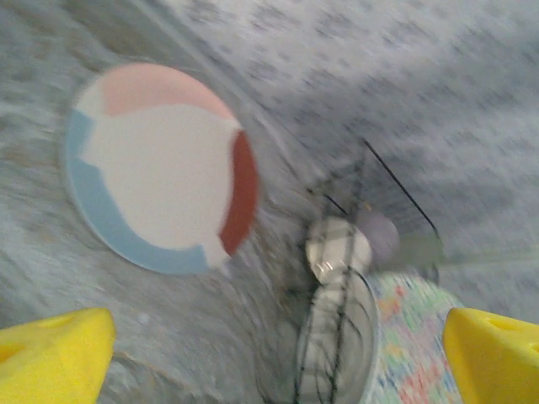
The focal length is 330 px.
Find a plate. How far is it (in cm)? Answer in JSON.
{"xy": [160, 166], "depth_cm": 38.2}
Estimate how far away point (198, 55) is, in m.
0.470
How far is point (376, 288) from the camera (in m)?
0.497
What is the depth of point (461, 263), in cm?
93.1
